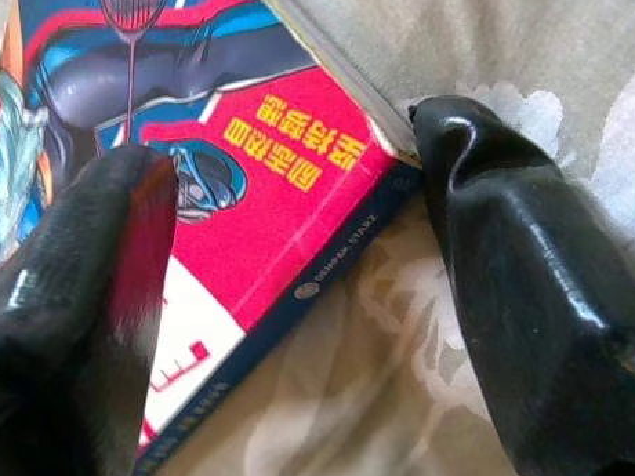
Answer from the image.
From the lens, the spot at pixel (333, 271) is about 11 cm away.
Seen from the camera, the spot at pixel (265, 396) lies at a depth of 13 cm.
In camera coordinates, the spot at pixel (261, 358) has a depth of 13 cm.
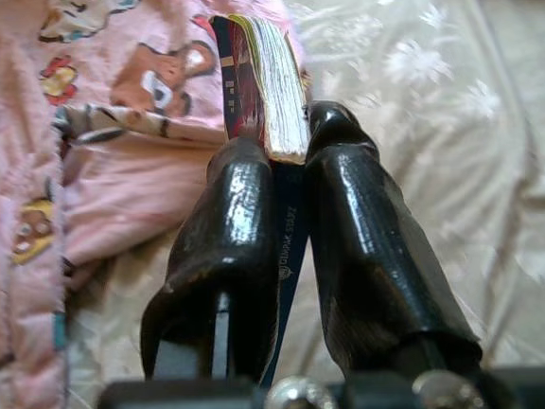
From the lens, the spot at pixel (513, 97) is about 42 cm away.
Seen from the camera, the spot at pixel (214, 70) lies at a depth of 51 cm.
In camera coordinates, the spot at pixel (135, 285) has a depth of 38 cm.
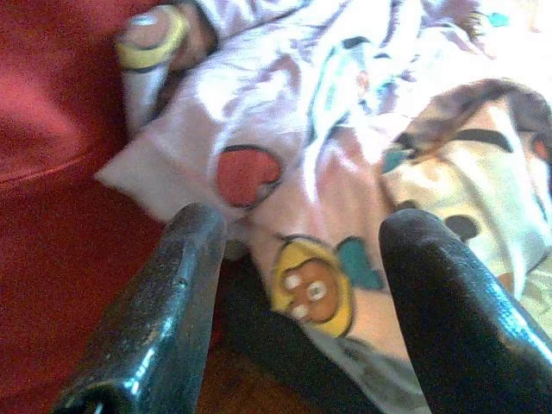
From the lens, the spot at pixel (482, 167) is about 23 cm away.
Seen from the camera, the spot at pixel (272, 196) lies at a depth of 30 cm.
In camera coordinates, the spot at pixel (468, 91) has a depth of 27 cm.
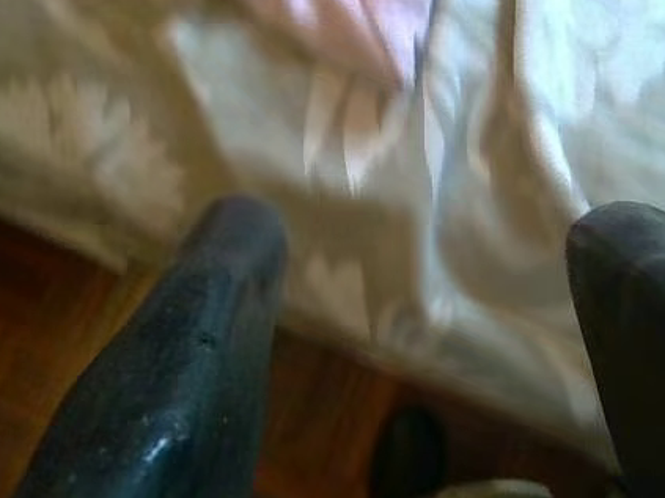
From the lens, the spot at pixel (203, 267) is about 8 cm away.
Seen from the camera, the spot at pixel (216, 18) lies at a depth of 26 cm.
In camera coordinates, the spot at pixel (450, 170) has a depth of 26 cm.
